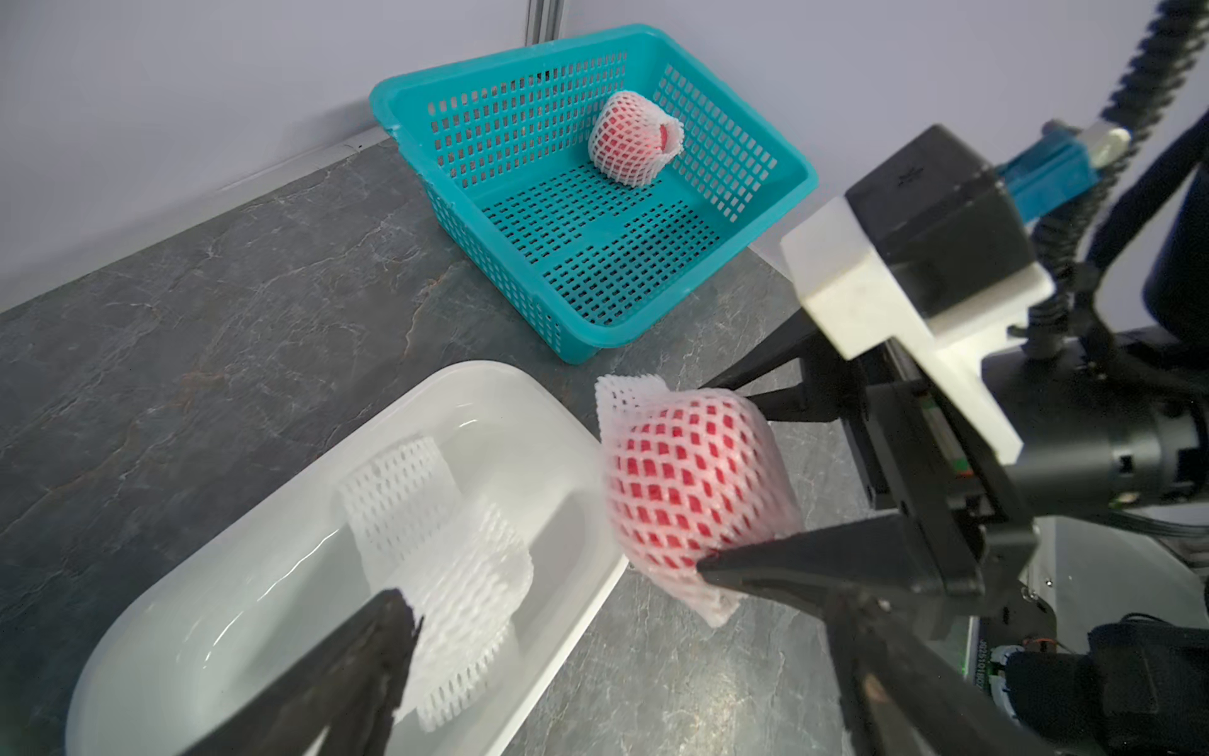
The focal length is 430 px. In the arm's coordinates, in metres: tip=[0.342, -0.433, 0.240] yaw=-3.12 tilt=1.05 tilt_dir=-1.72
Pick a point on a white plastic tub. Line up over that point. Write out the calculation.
White plastic tub: at (254, 600)
Going straight down, the gripper lands at: (518, 637)
Offset right in the image: about -0.150 m
Offset up in the image: about 0.017 m
Image right, in the arm's axes = (cos(yaw), sin(yaw)) = (cos(-3.12), sin(-3.12)) = (-1.000, -0.022)
Image up, in the arm's axes = (-sin(yaw), cos(yaw)) = (0.022, -1.000)
Move = offset right * image right + offset up * image up = -0.150 * (-1.000, -0.022) + 0.017 * (0.022, -1.000) = (0.150, -0.014) m
Target = tip + move = (0.342, -0.433) + (0.150, -0.014) = (0.492, -0.447) m
Length of the move = sqrt(0.150^2 + (-0.014)^2) = 0.151 m
Lined up already (within 0.02 m)? 0.151 >= 0.02, so no
